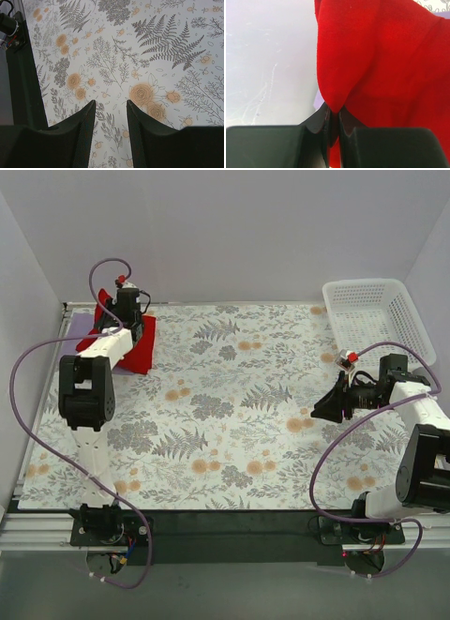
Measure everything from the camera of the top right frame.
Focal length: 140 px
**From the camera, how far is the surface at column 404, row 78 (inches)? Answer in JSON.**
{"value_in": 6.5}

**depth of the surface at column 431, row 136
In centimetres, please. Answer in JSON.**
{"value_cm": 3.1}

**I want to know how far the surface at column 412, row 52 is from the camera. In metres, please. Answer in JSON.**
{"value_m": 0.161}

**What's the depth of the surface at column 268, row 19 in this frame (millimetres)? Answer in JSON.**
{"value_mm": 252}

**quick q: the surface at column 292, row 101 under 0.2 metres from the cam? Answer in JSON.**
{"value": false}

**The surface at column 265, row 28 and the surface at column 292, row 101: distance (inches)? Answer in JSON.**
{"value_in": 6.6}

